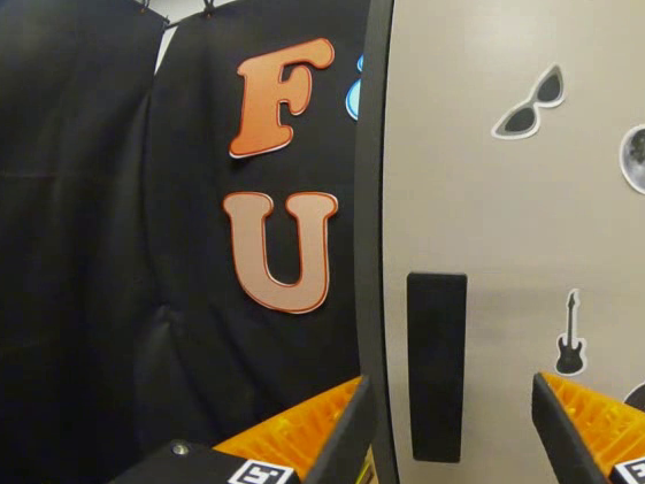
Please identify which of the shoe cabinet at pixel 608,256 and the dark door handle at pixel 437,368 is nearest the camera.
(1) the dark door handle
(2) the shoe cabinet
2
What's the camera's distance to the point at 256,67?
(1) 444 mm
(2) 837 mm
2
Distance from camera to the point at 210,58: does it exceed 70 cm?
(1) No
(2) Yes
2
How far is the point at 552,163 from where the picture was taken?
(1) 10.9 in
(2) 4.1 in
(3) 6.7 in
3
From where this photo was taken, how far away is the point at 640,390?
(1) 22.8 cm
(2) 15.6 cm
2
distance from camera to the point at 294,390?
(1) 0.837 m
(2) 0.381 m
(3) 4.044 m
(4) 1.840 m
1
